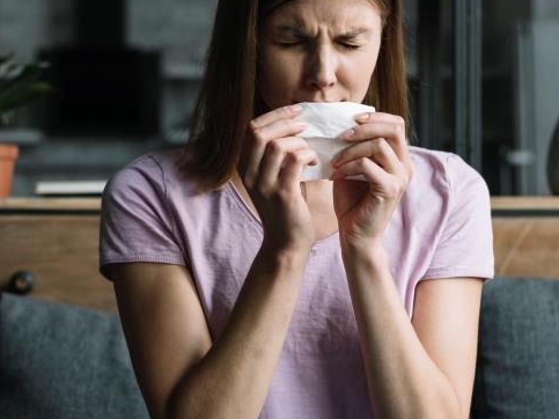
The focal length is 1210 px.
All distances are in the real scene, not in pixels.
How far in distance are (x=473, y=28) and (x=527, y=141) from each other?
3418 mm

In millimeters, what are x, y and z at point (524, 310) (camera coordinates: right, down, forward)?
(365, 151, 1829)

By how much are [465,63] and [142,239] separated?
898 mm

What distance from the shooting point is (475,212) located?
56.6 inches

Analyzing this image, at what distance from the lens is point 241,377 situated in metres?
1.24

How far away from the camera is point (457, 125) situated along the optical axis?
6.68 feet

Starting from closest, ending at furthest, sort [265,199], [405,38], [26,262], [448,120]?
[265,199] → [405,38] → [26,262] → [448,120]

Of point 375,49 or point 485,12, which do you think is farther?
point 485,12

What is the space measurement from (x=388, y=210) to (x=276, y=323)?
0.16 meters

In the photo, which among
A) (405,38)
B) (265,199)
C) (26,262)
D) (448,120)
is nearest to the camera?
(265,199)

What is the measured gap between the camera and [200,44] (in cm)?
695

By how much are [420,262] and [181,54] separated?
5.66 m

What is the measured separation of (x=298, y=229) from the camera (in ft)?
4.05

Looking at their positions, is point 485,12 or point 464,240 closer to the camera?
point 464,240

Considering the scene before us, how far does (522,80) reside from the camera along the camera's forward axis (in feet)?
17.7

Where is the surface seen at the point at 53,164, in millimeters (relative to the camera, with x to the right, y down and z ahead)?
(-1267, -251, 6775)

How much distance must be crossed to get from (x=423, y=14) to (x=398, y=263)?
3.59ft

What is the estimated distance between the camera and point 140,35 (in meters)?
6.97

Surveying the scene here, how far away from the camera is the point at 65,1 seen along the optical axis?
7.03m

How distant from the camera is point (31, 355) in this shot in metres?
1.76

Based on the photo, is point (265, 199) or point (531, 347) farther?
point (531, 347)

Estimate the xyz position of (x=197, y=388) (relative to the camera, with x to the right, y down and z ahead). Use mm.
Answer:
(-85, 185, 1250)

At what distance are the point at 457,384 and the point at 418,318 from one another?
9cm
